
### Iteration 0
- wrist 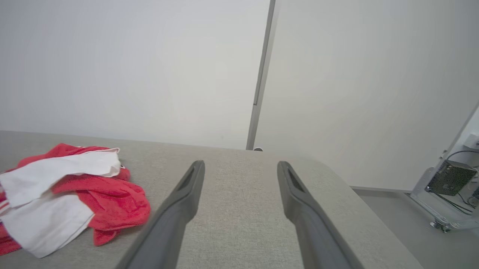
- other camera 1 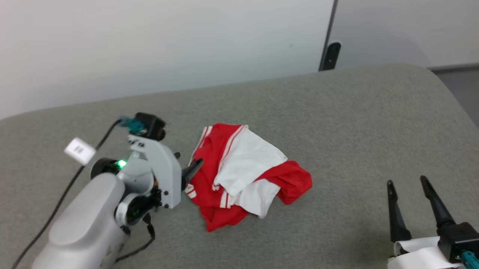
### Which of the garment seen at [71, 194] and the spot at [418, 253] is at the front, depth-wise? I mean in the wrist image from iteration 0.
The garment seen at [71, 194]

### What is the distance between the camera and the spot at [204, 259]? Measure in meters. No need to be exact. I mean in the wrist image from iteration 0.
0.22 m


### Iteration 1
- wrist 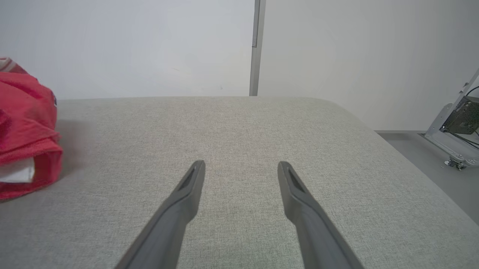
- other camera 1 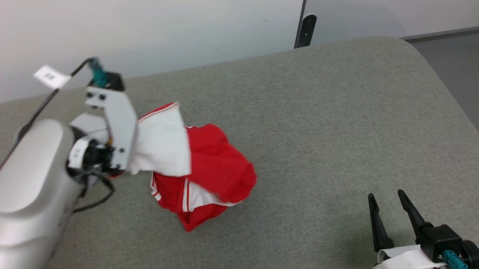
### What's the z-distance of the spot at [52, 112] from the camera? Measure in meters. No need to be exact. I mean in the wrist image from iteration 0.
0.61 m

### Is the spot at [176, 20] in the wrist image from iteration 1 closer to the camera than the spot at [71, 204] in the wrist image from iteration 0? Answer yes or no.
No

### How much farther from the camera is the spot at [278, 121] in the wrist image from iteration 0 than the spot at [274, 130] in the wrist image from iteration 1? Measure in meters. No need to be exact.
0.39 m

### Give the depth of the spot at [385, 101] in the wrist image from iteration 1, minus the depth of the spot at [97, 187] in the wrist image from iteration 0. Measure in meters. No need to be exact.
0.53 m

